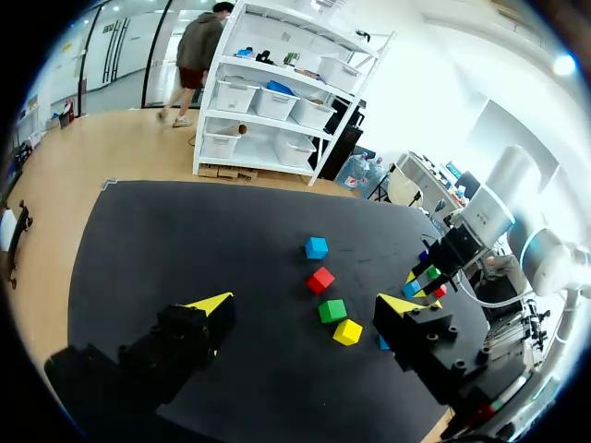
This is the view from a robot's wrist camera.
Operator: Of point (193,135) and point (429,164), which has the smaller depth?
Robot: point (193,135)
Operator: What's the camera's distance to point (192,293), in mm?
Robot: around 228 mm
Operator: Can you estimate how far point (160,149) is from point (465,220), in mm?
Robot: around 2131 mm
Operator: Can you estimate how far point (404,288) is from point (429,164), in mm?
Robot: around 2449 mm
Operator: What depth does the camera see point (465,220) at, in mm?
Robot: around 263 mm
Operator: Tell me which of point (160,149) and point (404,288) sits nearer to the lens.
Robot: point (404,288)
Operator: I'm wondering how far point (186,312) is from point (192,293). Use mm.
Robot: around 202 mm
